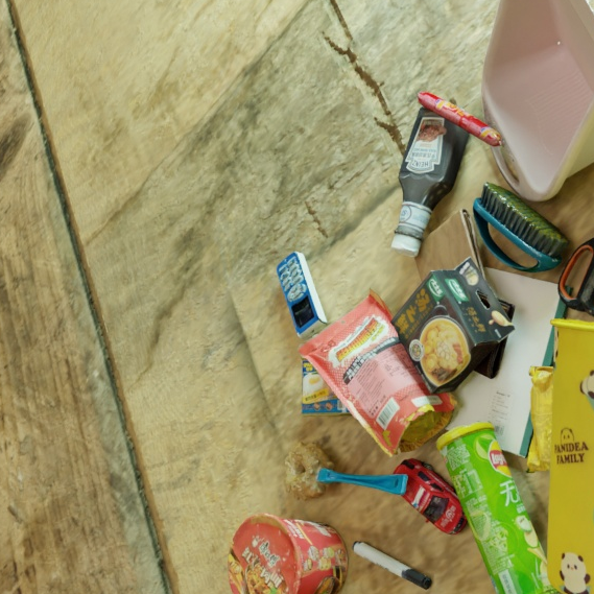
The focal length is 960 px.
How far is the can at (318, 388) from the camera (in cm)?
129.8
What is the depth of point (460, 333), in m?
1.119
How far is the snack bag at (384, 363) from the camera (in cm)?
120.9
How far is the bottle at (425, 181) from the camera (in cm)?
122.7
